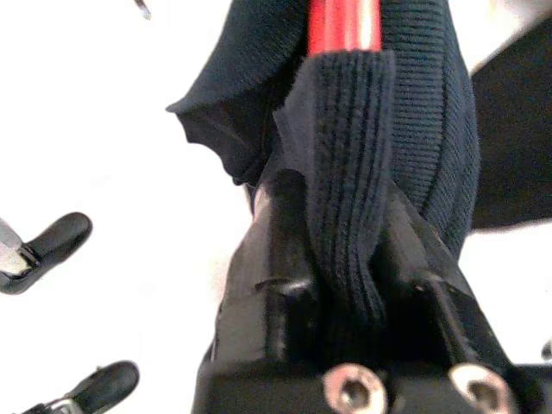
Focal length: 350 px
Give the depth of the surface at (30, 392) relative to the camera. 23.6 in
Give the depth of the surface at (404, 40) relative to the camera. 3.1 in
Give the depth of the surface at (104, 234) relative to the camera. 27.0 in
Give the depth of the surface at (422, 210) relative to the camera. 3.5 in
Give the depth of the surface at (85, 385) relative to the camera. 23.3 in
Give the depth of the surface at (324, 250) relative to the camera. 2.3 in
